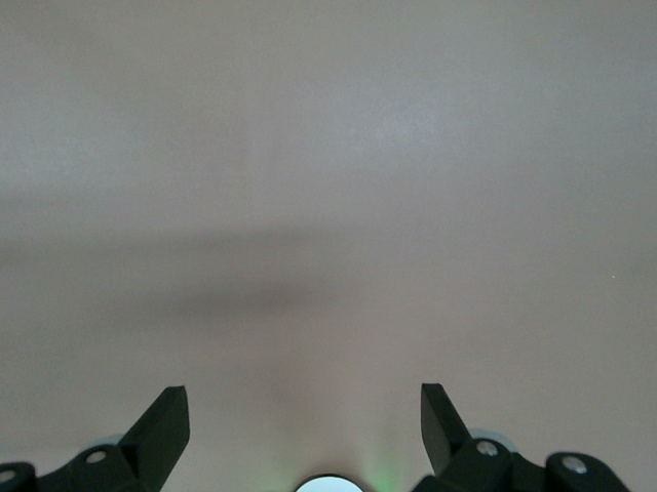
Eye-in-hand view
Q1. what depth is pixel (182, 376) at
1. 45.1 centimeters
2. 69.0 centimeters
A1. 2

Q2. How far is pixel (51, 224) from where the picture was taken?
1. 610.0 centimeters
2. 287.5 centimeters
3. 135.5 centimeters
4. 63.8 centimeters
A2. 4

Q3. what is distance of pixel (381, 33) to the camera
1. 32.0 centimeters
2. 102.8 centimeters
3. 57.3 centimeters
4. 17.8 centimeters
A3. 3

Q4. What's the straight distance from pixel (313, 445) over to pixel (31, 468)?
1. 275.0 centimeters
2. 68.5 centimeters
3. 137.3 centimeters
A4. 2

Q5. What's the distance from my viewpoint to pixel (81, 253)?
1. 64.8 centimeters
2. 102.8 centimeters
3. 163.2 centimeters
4. 259.1 centimeters
A5. 1

Q6. Give me the depth of pixel (284, 135).
1. 60.6 centimeters
2. 130.6 centimeters
A6. 1

Q7. What depth does the camera see pixel (313, 445) at?
1. 42.2 centimeters
2. 25.0 centimeters
3. 71.4 centimeters
A7. 3

Q8. Estimate depth: pixel (31, 468).
1. 5.5 centimeters
2. 3.1 centimeters
3. 18.2 centimeters
4. 10.0 centimeters
A8. 4

